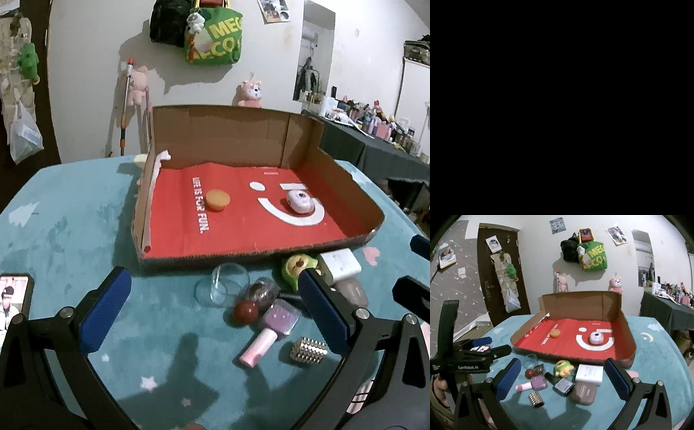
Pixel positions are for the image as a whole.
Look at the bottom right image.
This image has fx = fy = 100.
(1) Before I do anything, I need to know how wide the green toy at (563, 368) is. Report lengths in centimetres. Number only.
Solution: 4.4
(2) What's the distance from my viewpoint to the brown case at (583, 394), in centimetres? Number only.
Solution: 16.4
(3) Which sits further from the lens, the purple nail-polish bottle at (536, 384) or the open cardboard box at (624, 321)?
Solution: open cardboard box
